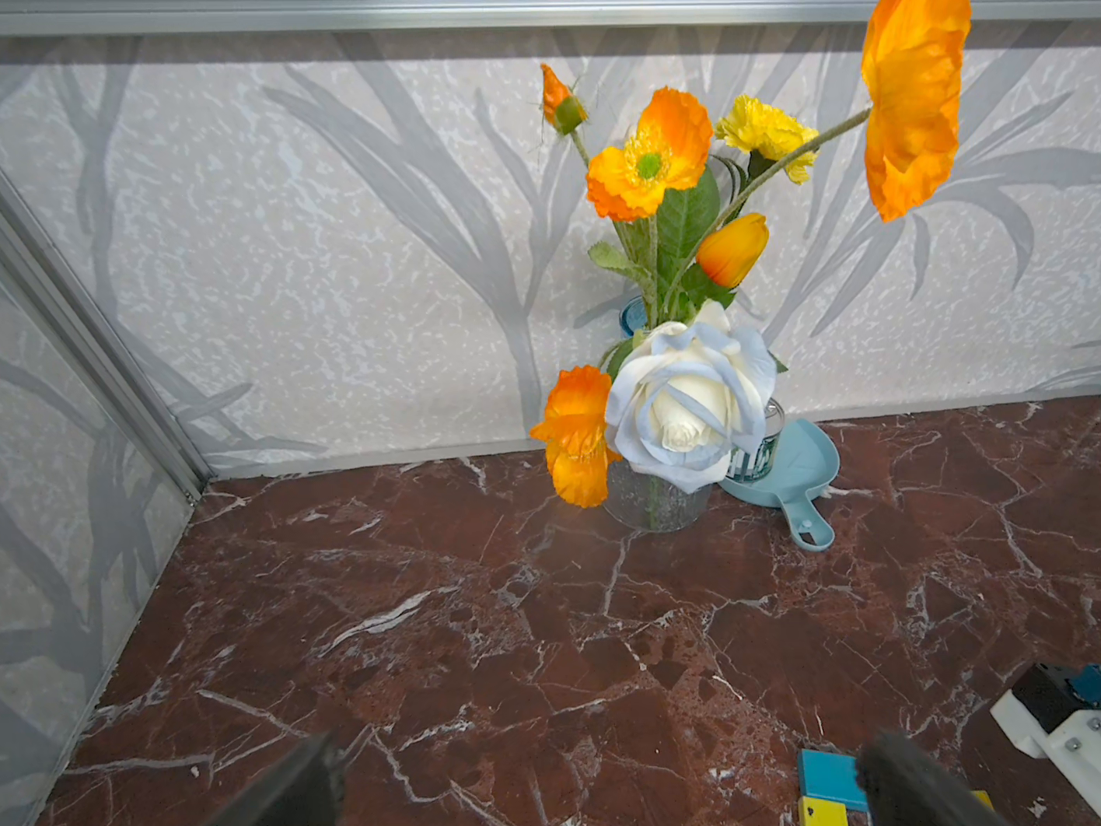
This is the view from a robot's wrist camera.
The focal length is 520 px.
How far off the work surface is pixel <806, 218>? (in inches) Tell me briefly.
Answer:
Its height is 8.5 in.
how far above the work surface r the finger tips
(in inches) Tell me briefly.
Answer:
I'd estimate 12.6 in.
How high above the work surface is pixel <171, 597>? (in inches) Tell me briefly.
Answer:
Its height is 0.0 in.
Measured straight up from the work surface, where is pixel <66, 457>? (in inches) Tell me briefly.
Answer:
It's 3.7 in up.
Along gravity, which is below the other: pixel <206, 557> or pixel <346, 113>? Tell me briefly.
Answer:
Pixel <206, 557> is lower.
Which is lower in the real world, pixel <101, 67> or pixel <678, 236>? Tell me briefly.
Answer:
It's pixel <678, 236>.
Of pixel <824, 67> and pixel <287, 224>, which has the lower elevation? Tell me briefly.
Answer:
It's pixel <287, 224>.
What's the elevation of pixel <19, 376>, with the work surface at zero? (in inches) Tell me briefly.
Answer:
It's 6.4 in up.
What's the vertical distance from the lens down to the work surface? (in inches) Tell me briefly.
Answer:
It's 16.6 in up.
